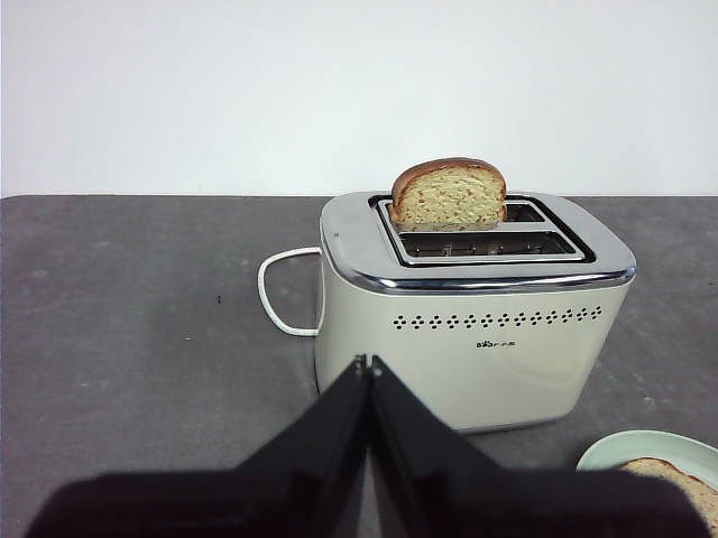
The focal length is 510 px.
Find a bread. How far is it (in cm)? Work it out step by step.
Location: (460, 191)
Opposite edges: (391, 194), (505, 192)
Size in pixels = sqrt((505 - 391)^2 + (194 - 192)^2) = 114 px
Real size: about 10.1 cm
Distance from the camera = focal length * real size / size in pixels = 510 * 10.1 / 114 = 45.2 cm
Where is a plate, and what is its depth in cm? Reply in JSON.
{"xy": [689, 454], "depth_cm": 46.3}
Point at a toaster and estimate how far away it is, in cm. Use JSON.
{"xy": [491, 319], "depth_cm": 38.1}
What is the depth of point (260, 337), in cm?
56.5
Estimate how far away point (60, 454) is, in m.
0.428
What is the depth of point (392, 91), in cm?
80.7
